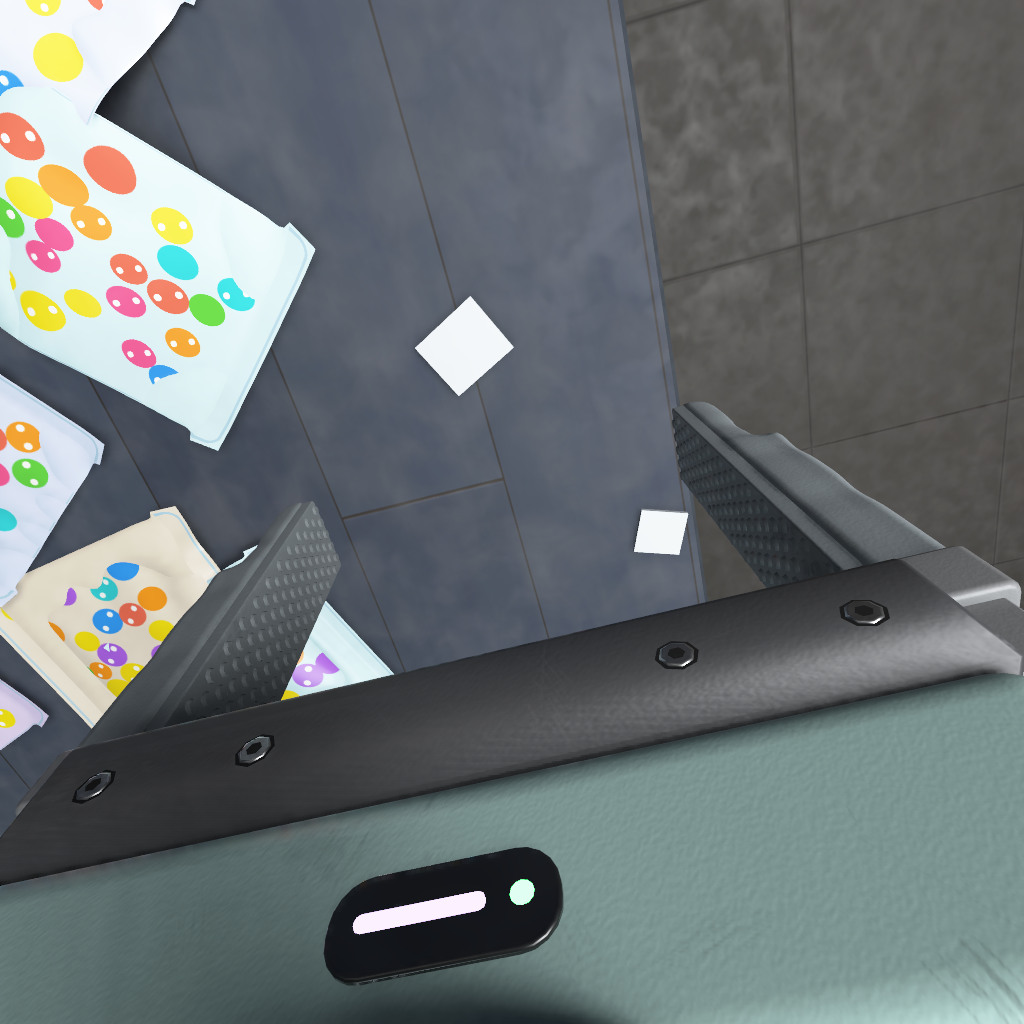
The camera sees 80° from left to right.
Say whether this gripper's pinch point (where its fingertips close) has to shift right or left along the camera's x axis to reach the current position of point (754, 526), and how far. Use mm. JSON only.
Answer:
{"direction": "right", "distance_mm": 54}

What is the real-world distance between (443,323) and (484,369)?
0.124 feet

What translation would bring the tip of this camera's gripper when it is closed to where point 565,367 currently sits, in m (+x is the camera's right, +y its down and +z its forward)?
(0.039, -0.087, 0.205)

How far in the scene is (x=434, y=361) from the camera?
384mm

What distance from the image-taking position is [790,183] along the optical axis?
1061 mm

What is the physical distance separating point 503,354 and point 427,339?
0.159ft

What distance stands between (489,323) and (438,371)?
0.044m

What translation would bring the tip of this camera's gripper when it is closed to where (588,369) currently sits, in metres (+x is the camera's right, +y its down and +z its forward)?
(0.054, -0.086, 0.206)

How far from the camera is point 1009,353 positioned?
46.96 inches

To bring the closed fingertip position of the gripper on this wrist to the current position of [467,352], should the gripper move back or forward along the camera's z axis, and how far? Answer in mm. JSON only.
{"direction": "forward", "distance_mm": 197}

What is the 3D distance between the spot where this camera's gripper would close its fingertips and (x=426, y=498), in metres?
0.248

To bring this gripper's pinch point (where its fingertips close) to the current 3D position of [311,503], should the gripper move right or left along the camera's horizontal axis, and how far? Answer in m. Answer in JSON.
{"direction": "left", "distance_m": 0.057}

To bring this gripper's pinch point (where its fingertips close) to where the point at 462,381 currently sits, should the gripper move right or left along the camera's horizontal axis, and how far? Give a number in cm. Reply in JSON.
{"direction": "left", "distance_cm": 2.8}

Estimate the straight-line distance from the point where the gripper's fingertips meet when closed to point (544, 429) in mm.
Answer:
229

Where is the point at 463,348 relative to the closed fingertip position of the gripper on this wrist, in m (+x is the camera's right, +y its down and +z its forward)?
(-0.027, -0.097, 0.196)

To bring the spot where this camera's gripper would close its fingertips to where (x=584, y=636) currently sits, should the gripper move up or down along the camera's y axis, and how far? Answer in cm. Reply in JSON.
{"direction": "down", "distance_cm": 2.2}

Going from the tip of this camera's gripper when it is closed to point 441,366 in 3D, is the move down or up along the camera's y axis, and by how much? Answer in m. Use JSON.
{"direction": "up", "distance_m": 0.086}

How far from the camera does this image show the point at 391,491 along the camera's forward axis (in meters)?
0.424

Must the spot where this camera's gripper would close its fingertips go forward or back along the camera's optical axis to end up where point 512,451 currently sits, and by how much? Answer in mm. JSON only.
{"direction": "forward", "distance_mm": 228}

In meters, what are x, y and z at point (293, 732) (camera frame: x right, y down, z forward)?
(-0.026, 0.026, 0.072)
